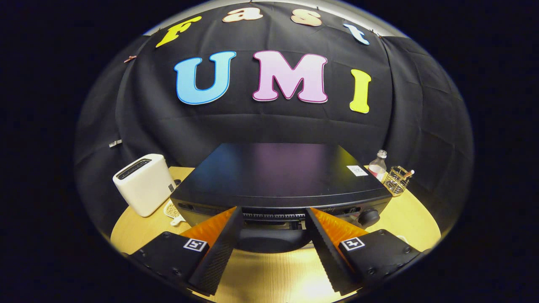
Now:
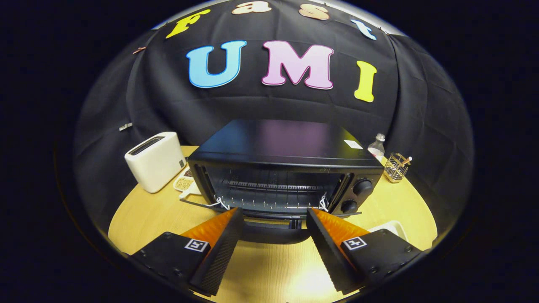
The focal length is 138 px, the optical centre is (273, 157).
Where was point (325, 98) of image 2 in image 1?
[320, 113]
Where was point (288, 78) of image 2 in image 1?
[281, 92]
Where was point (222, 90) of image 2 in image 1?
[212, 107]
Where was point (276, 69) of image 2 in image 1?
[268, 83]
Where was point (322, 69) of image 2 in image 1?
[316, 81]
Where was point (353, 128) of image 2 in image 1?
[348, 142]
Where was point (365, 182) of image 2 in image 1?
[371, 213]
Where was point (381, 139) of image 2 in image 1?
[383, 155]
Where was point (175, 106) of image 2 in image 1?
[164, 124]
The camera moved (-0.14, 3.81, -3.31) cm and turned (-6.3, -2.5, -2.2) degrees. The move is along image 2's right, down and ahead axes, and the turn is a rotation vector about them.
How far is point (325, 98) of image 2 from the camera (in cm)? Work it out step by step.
Match in image 1: (320, 113)
Lens distortion: too large to triangulate
Estimated depth ≈ 62.0 cm
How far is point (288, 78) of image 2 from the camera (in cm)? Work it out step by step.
Match in image 1: (281, 92)
Lens distortion: too large to triangulate
Estimated depth ≈ 56.1 cm
